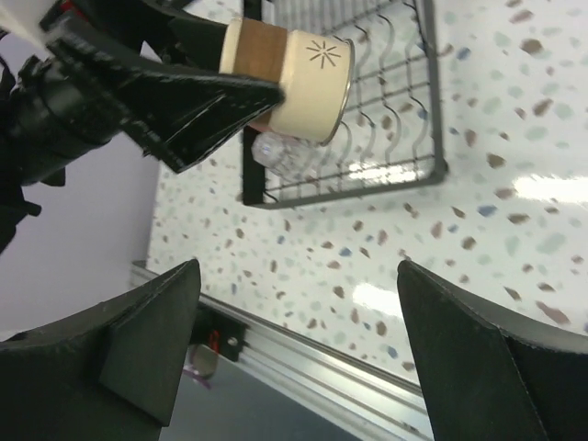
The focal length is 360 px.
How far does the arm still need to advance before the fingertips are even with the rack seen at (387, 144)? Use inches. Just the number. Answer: 12
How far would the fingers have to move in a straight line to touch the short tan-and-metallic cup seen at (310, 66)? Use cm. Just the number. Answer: 14
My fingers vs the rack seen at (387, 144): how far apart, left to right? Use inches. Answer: 5 right
